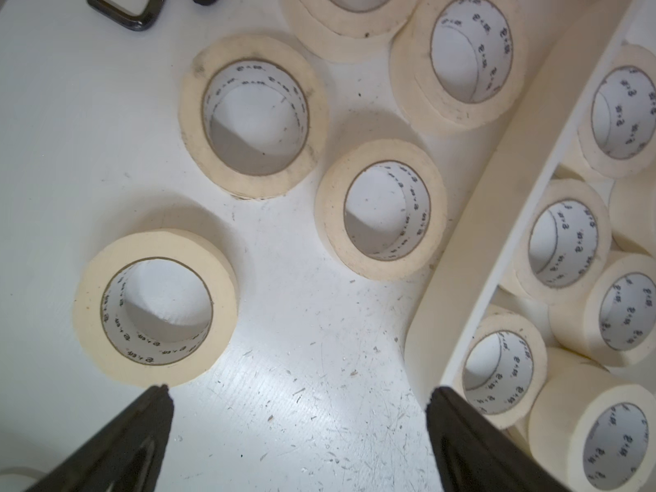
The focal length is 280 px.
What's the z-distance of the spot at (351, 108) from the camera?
about 25.9 cm
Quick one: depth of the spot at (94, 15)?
about 19.5 cm
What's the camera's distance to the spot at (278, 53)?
about 20.3 cm
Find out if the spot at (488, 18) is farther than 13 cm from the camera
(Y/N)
Y
